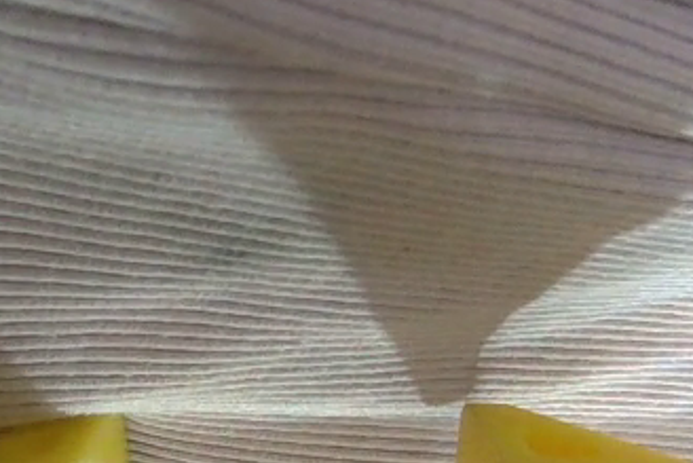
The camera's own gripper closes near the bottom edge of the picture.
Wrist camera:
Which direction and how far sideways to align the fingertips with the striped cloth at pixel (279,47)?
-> Left by 0.1 centimetres.
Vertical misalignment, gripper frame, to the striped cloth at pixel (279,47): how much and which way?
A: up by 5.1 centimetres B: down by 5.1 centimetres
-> A
